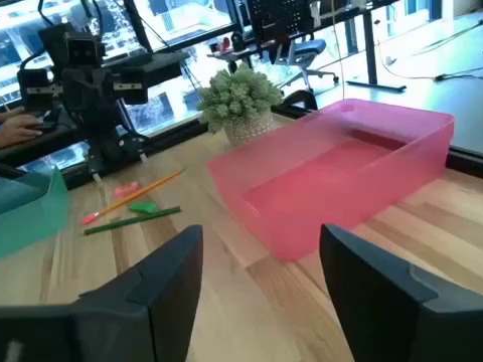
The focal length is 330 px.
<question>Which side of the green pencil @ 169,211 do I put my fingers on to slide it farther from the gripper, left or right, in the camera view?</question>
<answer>right</answer>
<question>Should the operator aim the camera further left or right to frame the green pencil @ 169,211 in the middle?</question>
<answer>left</answer>
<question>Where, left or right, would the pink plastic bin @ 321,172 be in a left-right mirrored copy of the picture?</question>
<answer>left</answer>
